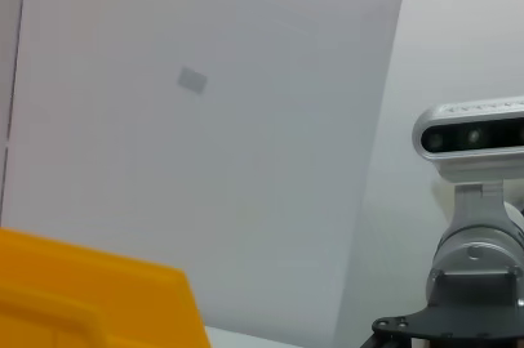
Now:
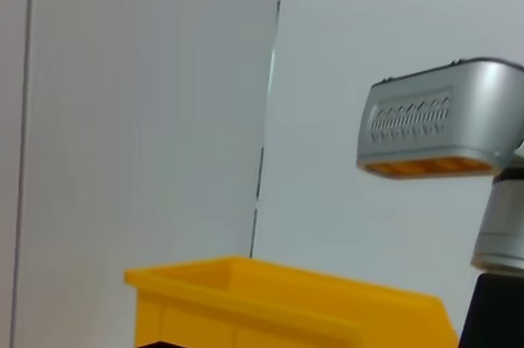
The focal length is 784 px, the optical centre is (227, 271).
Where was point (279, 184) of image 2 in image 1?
[31, 140]
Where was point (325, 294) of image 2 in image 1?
[70, 266]
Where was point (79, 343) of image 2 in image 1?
out of view
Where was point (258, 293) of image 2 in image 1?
out of view
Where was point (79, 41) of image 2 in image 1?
out of view
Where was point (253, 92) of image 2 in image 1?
[0, 38]
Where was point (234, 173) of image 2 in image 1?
out of view
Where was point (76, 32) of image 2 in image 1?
out of view
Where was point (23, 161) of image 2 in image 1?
out of view
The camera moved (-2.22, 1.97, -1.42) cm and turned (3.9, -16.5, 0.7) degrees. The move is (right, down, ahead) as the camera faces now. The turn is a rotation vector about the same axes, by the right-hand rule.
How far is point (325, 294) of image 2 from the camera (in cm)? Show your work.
Match in image 1: (70, 266)
Lens distortion: small
Without the rotation = (70, 266) rotated by (-3.9, 16.5, -0.7) degrees = (298, 320)
Disparity in x = 298 - 325 = -27 px
Pixels from centre = 298 - 227 = 71 px
Depth = (focal length * move right - pixels from centre * move ahead) / disparity = (784 * (-2.22) - 71 * (-1.42)) / (-27) = (-1740.48 - (-100.82)) / (-27) = -1639.66 / (-27) = 60.7 cm
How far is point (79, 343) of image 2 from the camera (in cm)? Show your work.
Match in image 1: out of view, so can't triangulate
Estimated depth: about 68.4 cm
